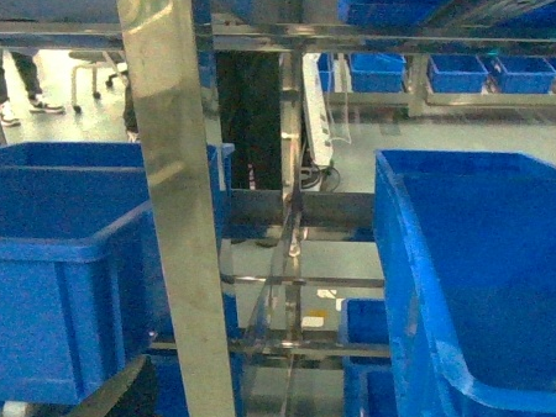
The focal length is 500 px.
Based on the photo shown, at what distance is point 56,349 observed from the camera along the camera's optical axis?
1.514 ft

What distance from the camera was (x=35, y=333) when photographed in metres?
0.459

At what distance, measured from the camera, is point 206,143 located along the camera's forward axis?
28.4 cm

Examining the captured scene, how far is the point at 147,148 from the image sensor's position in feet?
0.940

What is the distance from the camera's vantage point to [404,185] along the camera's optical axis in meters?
0.595

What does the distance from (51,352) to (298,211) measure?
0.694m

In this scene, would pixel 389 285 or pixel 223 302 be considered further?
pixel 389 285

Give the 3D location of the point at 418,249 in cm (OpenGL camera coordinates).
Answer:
(11.6, -3.4, -40.4)

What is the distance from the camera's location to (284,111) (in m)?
1.011

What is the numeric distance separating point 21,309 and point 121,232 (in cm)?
10.7

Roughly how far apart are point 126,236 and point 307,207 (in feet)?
2.237

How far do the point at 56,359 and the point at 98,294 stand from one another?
7.7 centimetres

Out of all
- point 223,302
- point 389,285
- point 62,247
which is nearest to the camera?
point 223,302

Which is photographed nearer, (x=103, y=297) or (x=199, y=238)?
(x=199, y=238)

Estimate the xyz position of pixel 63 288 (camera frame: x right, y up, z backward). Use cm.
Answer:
(-18.3, -6.9, -44.1)

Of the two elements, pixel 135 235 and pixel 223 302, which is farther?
pixel 135 235

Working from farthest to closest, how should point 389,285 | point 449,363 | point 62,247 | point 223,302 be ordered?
point 389,285 → point 62,247 → point 223,302 → point 449,363

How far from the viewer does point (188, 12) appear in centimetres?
25.2

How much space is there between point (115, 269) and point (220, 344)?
16.9cm

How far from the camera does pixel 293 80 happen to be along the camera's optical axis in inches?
39.31

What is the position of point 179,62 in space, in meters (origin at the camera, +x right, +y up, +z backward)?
(-0.049, 0.074, -0.263)

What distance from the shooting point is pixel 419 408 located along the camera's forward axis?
0.334 meters

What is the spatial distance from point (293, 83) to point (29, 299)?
27.03 inches
